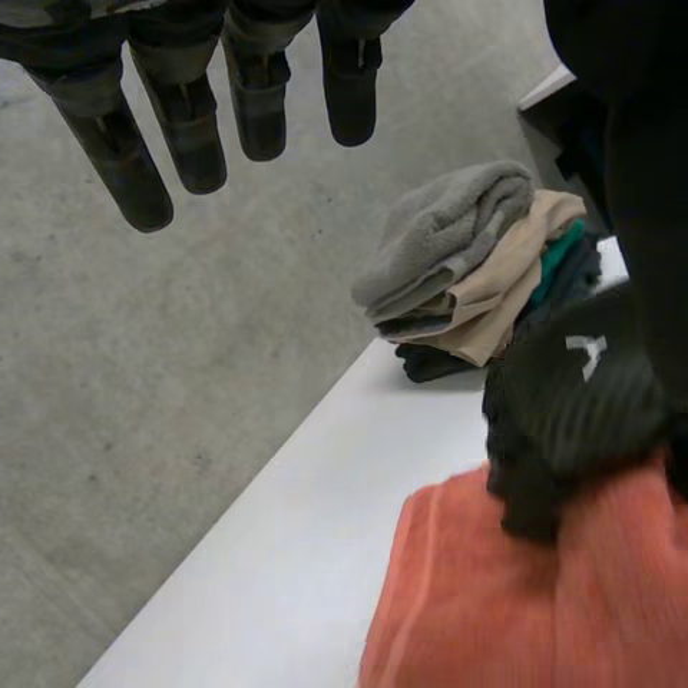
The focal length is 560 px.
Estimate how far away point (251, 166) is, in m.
0.918
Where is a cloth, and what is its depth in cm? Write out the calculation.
Position in the image: (447, 222)
Edge pixels: (354, 300), (521, 166)
Size in pixels = sqrt((521 - 354)**2 + (300 - 166)**2) = 214 px
Real size ~ 23.5 cm
Distance = focal length * real size / size in pixels = 560 * 23.5 / 214 = 61.5 cm
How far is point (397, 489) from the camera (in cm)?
53.2
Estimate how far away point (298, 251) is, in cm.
94.8
